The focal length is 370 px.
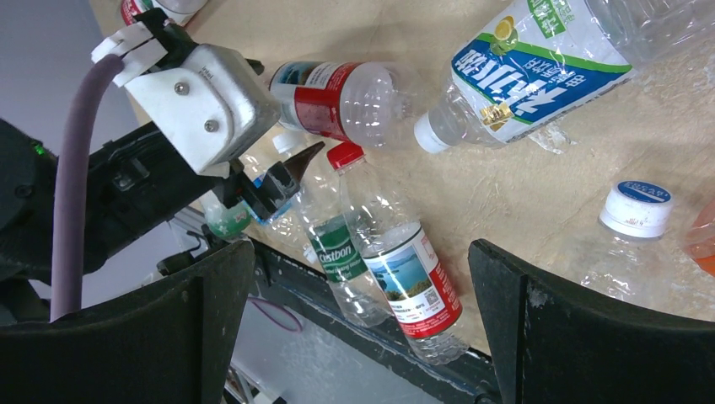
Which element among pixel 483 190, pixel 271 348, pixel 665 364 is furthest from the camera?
pixel 271 348

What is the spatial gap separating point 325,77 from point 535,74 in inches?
6.05

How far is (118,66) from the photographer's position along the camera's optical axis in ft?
0.475

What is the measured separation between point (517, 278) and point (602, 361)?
0.124ft

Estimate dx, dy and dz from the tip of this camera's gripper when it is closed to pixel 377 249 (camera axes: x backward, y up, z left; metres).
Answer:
(-0.171, -0.022, -0.013)

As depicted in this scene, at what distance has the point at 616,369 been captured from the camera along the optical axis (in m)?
0.063

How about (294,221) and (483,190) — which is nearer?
(483,190)

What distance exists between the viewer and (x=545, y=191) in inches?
10.43

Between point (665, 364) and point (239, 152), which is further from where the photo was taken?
point (239, 152)

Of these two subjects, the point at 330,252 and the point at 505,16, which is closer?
the point at 505,16

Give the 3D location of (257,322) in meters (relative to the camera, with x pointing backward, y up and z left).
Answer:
(-0.781, -0.249, 0.229)

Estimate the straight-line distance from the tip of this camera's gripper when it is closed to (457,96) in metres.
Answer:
0.111

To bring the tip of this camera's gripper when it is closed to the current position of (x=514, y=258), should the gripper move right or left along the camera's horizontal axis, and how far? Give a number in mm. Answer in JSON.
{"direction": "right", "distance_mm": 50}

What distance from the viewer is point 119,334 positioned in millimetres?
68

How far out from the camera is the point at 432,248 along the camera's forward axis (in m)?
0.361

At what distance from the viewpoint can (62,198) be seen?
0.123 metres

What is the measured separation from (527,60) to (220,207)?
0.458 meters

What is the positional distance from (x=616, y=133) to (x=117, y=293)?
3.138 feet

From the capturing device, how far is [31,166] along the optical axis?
5.28 inches

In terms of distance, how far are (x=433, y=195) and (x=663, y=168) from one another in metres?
0.166

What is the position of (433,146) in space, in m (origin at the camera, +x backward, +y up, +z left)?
(-0.258, 0.043, -0.049)

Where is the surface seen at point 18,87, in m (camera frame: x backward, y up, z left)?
(-0.595, 0.199, 0.572)

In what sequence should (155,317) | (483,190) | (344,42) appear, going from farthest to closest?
1. (344,42)
2. (483,190)
3. (155,317)

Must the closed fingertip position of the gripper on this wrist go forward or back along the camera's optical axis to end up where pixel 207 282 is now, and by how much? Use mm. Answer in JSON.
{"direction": "back", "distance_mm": 44}

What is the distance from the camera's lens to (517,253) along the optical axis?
0.303 m

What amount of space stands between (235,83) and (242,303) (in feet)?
0.301

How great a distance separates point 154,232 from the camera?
0.848 m
